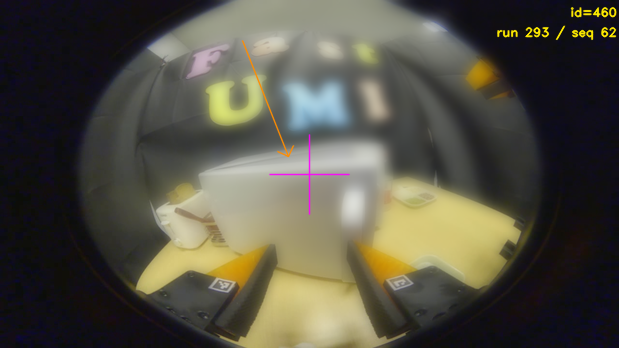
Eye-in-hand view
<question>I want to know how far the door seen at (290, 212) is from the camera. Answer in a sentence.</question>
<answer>The depth of the door seen at (290, 212) is 0.199 m.</answer>
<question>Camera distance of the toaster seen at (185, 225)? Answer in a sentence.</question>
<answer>Measured from the camera, the toaster seen at (185, 225) is 0.339 m away.</answer>
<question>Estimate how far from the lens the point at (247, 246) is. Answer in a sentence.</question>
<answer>Looking through the camera, the point at (247, 246) is about 0.287 m away.</answer>
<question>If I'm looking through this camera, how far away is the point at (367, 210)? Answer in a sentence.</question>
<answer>The point at (367, 210) has a depth from the camera of 0.162 m.</answer>
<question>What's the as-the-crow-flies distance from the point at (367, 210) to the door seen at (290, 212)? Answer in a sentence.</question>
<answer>Measured point to point, the point at (367, 210) and the door seen at (290, 212) are 0.098 m apart.</answer>
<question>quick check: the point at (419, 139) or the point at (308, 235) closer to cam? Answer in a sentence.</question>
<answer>Out of the point at (419, 139) and the point at (308, 235), closest to the camera is the point at (308, 235).</answer>
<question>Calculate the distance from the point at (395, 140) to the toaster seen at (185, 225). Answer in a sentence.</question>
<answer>Going straight from the point at (395, 140) to the toaster seen at (185, 225) covers 1.170 m.</answer>
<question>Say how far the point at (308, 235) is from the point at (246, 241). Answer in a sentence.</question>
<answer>As the crow flies, the point at (308, 235) to the point at (246, 241) is 0.164 m.</answer>
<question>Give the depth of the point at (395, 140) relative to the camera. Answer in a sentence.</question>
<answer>The range from the camera to the point at (395, 140) is 0.874 m.</answer>
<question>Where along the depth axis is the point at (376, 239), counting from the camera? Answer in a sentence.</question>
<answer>The estimated depth of the point at (376, 239) from the camera is 0.371 m.</answer>
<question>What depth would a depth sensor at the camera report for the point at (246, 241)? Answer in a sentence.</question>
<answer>Looking through the camera, the point at (246, 241) is about 0.279 m away.</answer>
